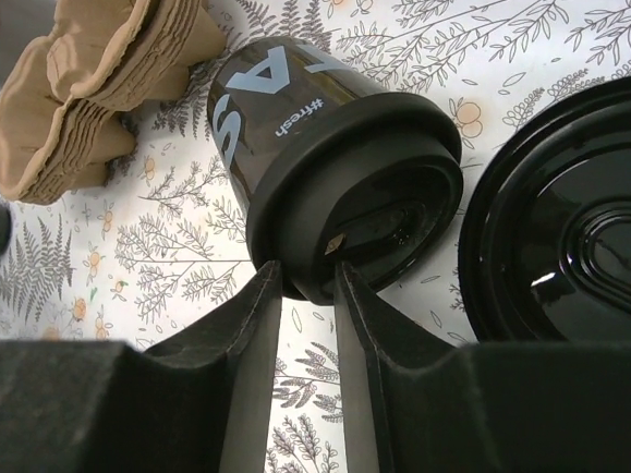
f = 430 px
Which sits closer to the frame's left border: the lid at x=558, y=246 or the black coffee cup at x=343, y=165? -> the black coffee cup
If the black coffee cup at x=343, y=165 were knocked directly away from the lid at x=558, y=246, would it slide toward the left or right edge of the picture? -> left
